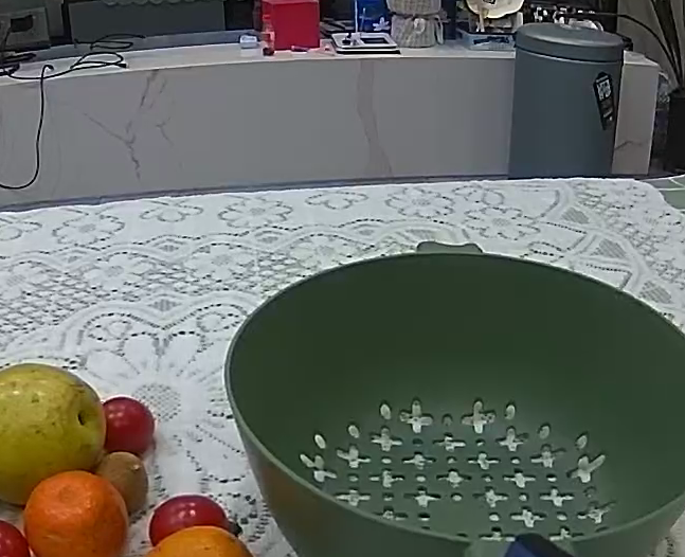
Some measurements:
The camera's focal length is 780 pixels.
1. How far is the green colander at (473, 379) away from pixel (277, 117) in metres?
1.51 m.
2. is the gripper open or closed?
i can't tell, because not enough of the gripper is visible.
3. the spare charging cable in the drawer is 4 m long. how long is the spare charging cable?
the spare charging cable is 4 m long.
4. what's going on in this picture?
some fruit and small red round items sit beside an empty green colander on a table with a white lace cloth, with a bin and a cluttered low cabinet in the background.
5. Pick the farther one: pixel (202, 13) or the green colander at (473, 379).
Pixel (202, 13).
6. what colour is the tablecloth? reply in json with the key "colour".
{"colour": "white"}
